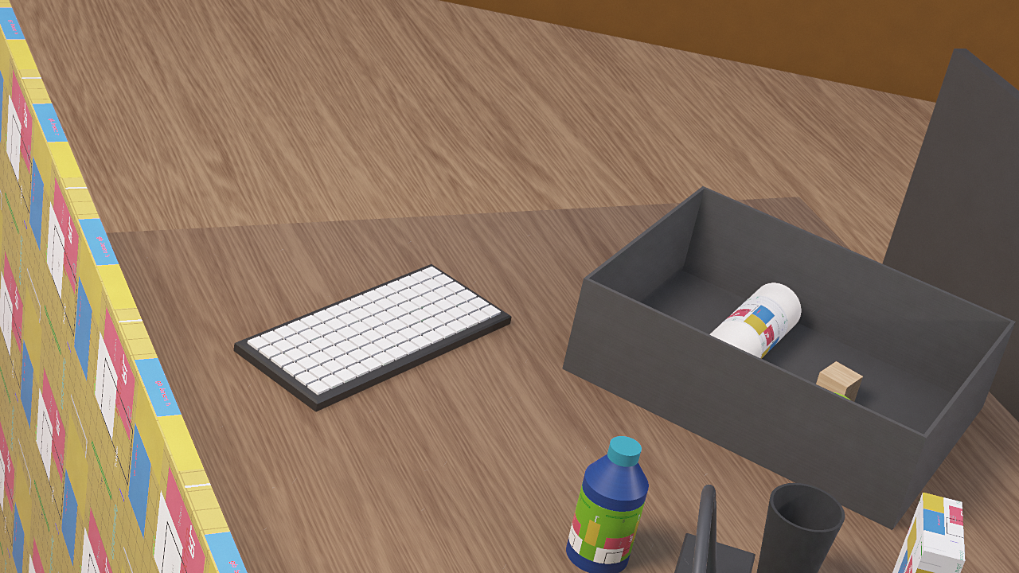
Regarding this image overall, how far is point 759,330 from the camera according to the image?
6.911 ft

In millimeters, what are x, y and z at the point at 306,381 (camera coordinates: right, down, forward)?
(-211, 99, 1937)

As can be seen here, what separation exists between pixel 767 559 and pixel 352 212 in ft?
7.06

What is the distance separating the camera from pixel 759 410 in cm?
195.8

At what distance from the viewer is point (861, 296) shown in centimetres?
218.4

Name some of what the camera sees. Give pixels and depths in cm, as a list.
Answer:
- keyboard (371, 336): 202.9 cm

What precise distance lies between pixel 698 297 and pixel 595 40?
260.5 cm

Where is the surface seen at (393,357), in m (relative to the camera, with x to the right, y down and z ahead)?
(-0.124, 0.077, 2.005)

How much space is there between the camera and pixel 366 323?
2.05 meters

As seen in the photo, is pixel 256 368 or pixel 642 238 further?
pixel 642 238

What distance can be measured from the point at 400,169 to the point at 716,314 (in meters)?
1.87

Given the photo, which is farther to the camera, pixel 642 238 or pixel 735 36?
pixel 735 36

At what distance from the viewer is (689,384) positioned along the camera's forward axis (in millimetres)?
1992

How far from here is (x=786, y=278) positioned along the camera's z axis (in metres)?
2.23

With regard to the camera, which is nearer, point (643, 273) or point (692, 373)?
point (692, 373)

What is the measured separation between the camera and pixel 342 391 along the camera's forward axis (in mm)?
1941

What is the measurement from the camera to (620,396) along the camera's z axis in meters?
2.05

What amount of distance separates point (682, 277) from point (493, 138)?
6.472ft
